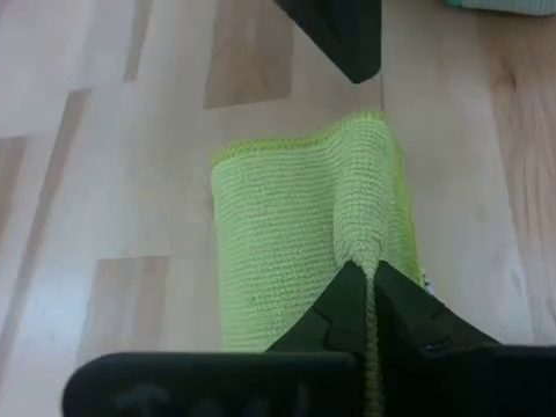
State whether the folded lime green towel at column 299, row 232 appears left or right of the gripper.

Left.

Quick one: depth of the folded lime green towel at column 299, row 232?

About 127 mm.

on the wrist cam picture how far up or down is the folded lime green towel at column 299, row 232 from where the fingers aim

Up by 4 mm.

